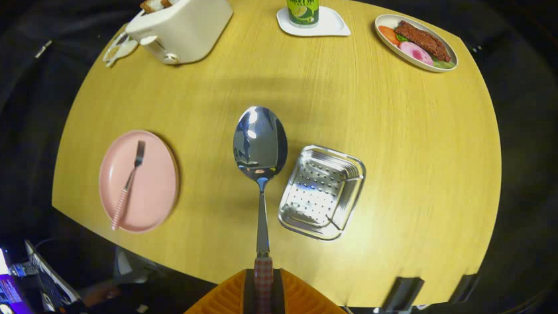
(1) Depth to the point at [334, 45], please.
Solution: 0.367 metres
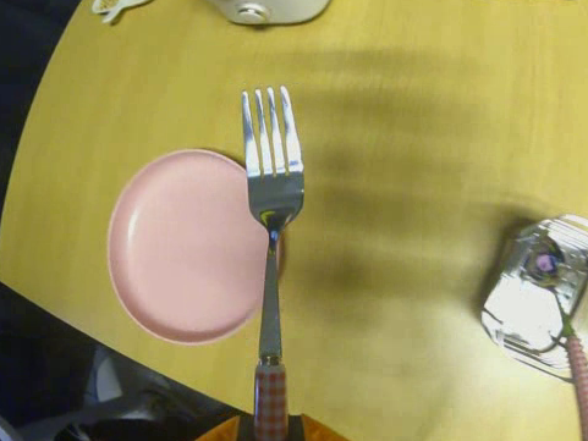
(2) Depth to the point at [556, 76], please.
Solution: 0.290 metres
